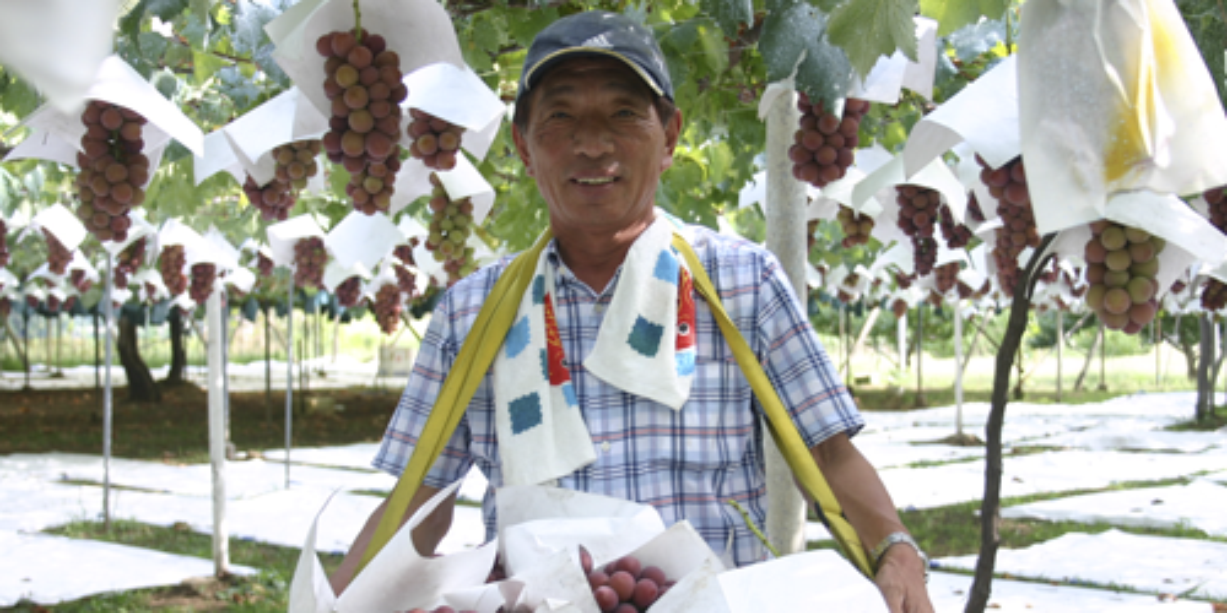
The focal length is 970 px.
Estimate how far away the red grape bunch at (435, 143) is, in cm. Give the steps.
Opposite edges: (407, 126), (460, 147)
Real span: about 11.1 cm
Span in pixels = sqrt((460 - 407)^2 + (147 - 126)^2) = 57 px
Distance = focal length * real span / span in pixels = 970 * 11.1 / 57 = 188.9 cm
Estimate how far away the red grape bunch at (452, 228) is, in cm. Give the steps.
Opposite edges: (433, 172), (448, 285)
Real span: about 40.4 cm
Span in pixels = sqrt((448 - 433)^2 + (285 - 172)^2) = 114 px
Distance = focal length * real span / span in pixels = 970 * 40.4 / 114 = 343.8 cm
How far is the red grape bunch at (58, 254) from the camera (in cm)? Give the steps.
Opposite edges: (46, 228), (54, 274)
Real span: about 27.8 cm
Span in pixels = sqrt((54 - 46)^2 + (274 - 228)^2) = 47 px
Distance = focal length * real span / span in pixels = 970 * 27.8 / 47 = 573.7 cm
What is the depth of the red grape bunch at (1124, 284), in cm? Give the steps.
Opposite edges: (1124, 225), (1124, 332)
Real span: about 12.8 cm
Span in pixels = 332 - 225 = 107 px
Distance = focal length * real span / span in pixels = 970 * 12.8 / 107 = 116.0 cm
